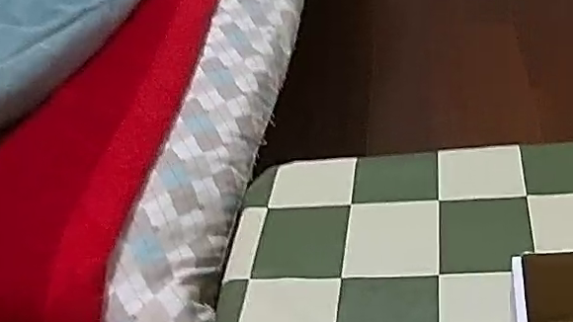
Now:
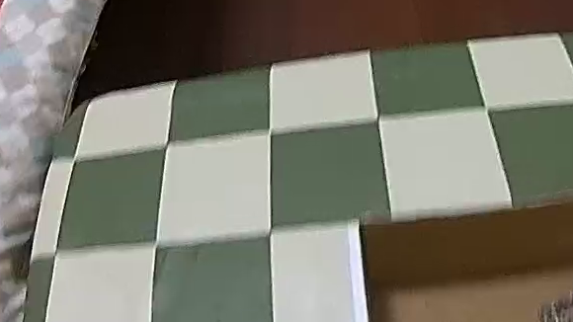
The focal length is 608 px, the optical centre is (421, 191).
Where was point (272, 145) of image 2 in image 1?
[440, 210]
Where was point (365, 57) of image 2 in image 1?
[514, 149]
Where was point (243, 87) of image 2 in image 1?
[415, 165]
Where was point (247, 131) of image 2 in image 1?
[419, 199]
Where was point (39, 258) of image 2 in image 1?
[232, 281]
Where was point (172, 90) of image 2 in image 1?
[354, 163]
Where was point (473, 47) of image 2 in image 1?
out of view
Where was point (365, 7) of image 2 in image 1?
[495, 120]
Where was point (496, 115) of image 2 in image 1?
out of view
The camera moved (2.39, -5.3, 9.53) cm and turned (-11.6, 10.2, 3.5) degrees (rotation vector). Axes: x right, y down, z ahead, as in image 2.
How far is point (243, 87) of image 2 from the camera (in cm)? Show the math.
In image 1: (415, 165)
Lens distortion: too large to triangulate
Estimated depth ≈ 43.2 cm
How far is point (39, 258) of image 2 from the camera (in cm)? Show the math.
In image 1: (232, 281)
Lens distortion: too large to triangulate
Estimated depth ≈ 34.8 cm
